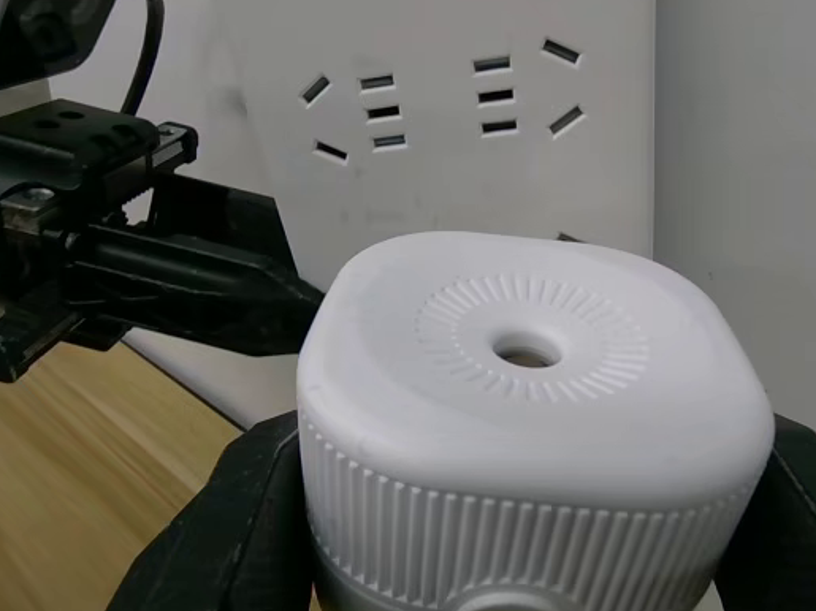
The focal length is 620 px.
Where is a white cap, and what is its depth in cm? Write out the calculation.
Location: (536, 420)
Edges: (302, 446), (752, 489)
Span in the image = √((752 − 302)² + (489 − 446)²) = 452 px
Real span ≈ 5.0 cm
Depth = focal length × real span / span in the image = 620 × 5.0 / 452 = 6.9 cm
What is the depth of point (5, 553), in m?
0.36
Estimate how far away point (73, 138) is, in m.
0.14
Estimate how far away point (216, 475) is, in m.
0.07
